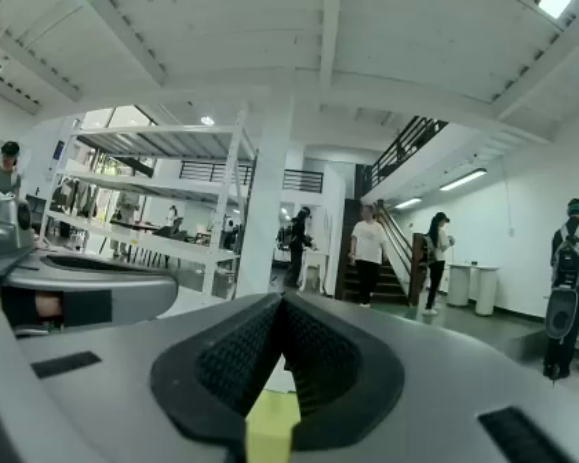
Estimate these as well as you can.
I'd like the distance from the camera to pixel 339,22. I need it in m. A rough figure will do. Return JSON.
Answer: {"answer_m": 1.13}
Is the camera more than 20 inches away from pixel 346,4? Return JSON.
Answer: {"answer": true}
